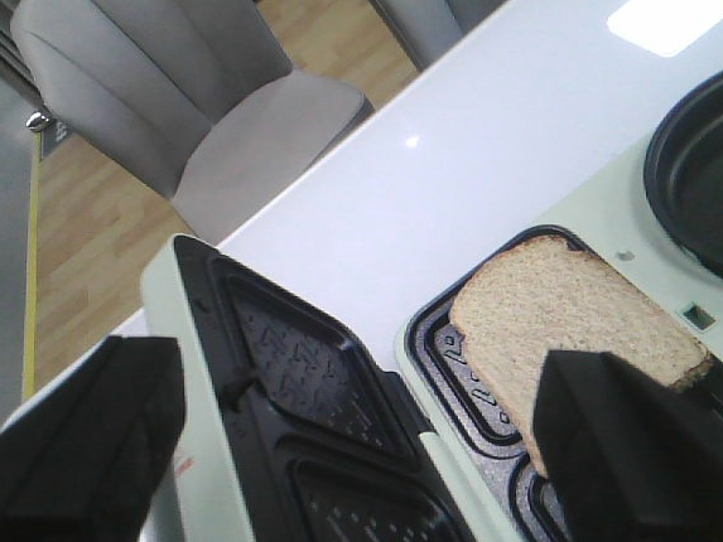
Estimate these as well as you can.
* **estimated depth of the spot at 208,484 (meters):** 0.213
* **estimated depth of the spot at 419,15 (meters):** 1.034
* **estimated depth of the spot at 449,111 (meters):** 0.632
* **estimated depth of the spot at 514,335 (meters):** 0.379
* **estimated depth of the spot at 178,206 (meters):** 1.400
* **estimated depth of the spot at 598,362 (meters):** 0.103
